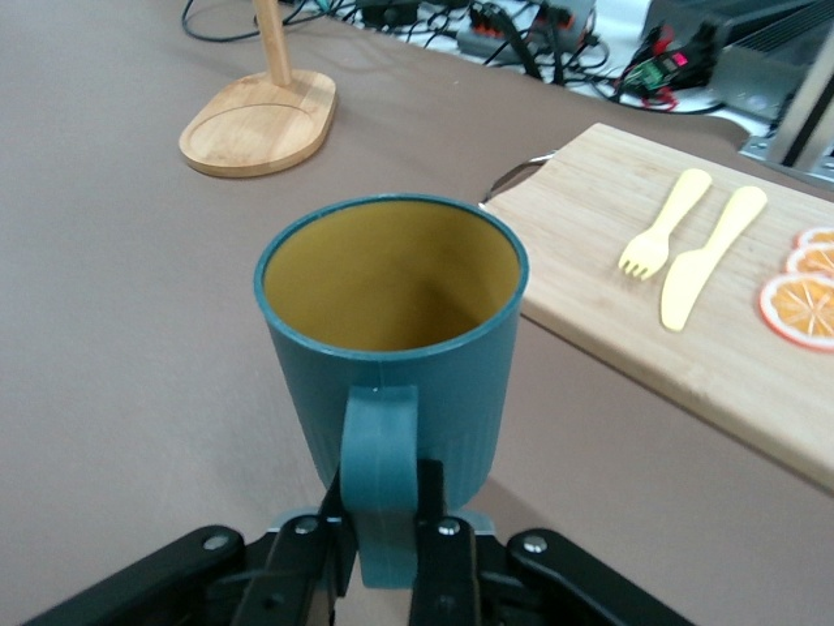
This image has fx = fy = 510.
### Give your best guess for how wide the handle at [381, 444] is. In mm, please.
Roughly 18 millimetres.

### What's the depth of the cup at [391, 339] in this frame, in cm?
About 20.5 centimetres.

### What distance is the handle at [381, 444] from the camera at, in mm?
It's 115 millimetres away.

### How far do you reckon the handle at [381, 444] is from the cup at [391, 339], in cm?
Approximately 9.3 centimetres.

